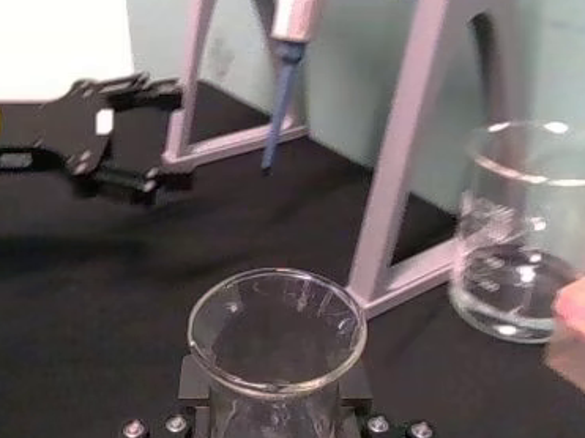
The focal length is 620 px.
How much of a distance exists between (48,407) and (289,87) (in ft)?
0.87

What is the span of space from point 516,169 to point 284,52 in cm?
17.6

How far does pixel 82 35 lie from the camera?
102.4 centimetres

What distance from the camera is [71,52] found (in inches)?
40.53

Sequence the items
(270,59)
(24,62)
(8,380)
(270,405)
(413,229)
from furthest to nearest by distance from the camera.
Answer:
1. (24,62)
2. (270,59)
3. (413,229)
4. (8,380)
5. (270,405)

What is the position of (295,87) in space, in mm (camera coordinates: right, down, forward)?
(3, -148, 689)

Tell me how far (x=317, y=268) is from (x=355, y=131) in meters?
0.20

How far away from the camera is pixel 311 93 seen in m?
0.67

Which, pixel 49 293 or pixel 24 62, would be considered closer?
pixel 49 293

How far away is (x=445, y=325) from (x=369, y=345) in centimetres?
5.6

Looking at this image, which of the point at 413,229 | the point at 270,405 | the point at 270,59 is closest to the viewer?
the point at 270,405

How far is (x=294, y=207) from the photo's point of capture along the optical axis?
0.56 meters

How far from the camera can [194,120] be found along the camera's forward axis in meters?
0.74

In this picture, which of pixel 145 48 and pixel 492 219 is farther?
pixel 145 48

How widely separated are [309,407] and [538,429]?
252mm

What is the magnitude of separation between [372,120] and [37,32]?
2.183ft

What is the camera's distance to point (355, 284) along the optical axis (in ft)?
1.40

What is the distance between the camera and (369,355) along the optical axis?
1.297ft

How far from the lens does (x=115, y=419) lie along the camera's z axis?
1.132 feet

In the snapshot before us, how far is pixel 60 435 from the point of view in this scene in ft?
1.10

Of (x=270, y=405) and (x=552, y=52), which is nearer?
(x=270, y=405)

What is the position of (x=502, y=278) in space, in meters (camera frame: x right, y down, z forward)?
(0.127, 0.035, 0.392)

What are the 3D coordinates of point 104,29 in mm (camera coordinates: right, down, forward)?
(-326, -330, 1038)
